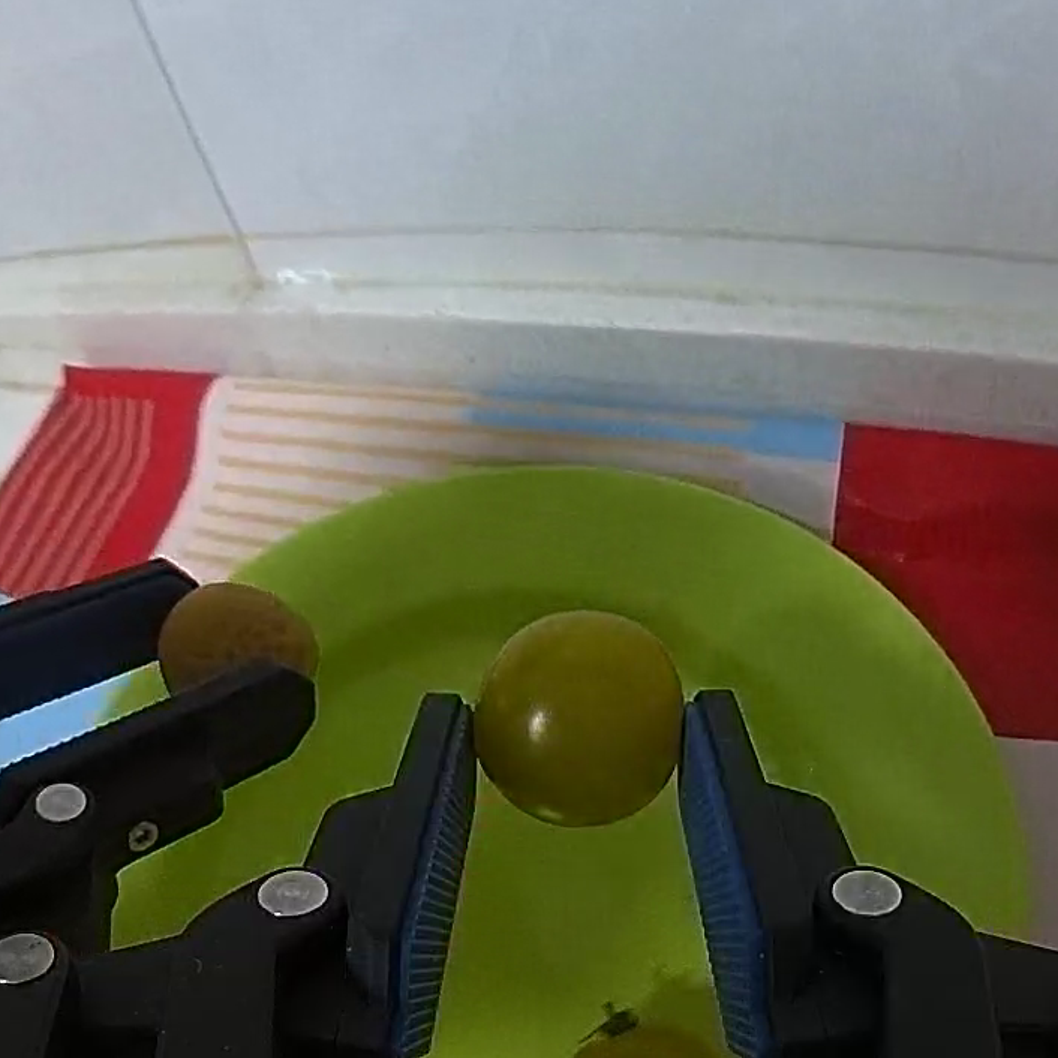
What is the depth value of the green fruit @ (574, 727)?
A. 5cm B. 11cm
B.
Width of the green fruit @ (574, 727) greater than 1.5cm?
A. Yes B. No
A.
